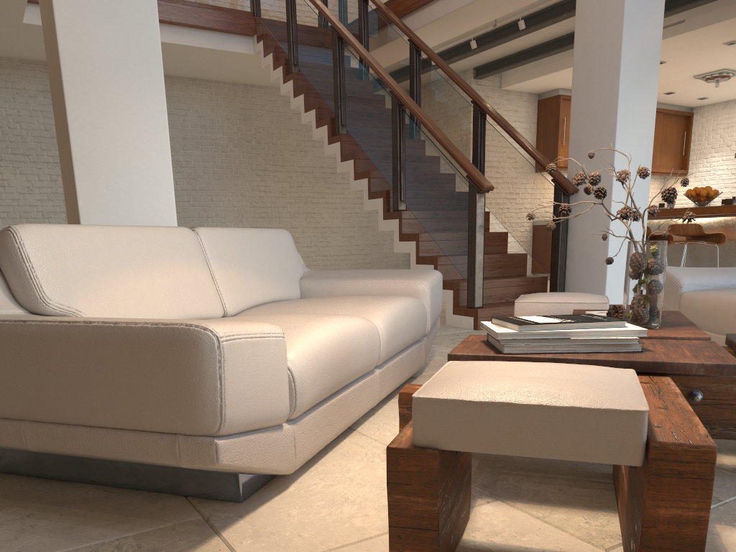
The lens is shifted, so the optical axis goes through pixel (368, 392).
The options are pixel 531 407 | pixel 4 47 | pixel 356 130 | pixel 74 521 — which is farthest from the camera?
pixel 4 47

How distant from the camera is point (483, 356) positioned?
1651mm

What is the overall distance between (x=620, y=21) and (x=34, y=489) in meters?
4.83

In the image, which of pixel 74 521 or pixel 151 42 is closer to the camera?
pixel 74 521

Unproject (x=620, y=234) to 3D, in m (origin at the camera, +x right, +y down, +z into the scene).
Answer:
(1.96, -1.23, 4.86)

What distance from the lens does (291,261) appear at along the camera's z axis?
10.7 ft

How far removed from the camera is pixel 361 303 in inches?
102

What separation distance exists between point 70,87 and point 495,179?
12.6ft

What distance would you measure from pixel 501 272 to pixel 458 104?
5.89ft

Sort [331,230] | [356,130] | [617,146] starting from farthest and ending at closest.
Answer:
[331,230]
[356,130]
[617,146]

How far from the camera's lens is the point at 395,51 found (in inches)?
262

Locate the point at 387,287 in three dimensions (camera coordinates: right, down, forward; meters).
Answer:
(0.10, -0.53, 3.16)

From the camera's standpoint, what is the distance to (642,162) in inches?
190

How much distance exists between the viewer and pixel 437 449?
1154mm

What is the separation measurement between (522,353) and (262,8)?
722 cm

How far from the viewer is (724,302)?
8.97 feet

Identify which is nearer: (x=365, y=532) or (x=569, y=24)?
(x=365, y=532)

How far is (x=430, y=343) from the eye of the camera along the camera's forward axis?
332 centimetres

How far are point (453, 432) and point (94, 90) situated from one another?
262 cm

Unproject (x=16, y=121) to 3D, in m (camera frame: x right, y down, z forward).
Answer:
(-4.24, -3.27, 7.54)

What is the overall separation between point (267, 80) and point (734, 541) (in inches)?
352

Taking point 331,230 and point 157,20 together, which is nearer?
point 157,20

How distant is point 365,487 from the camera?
5.86 feet
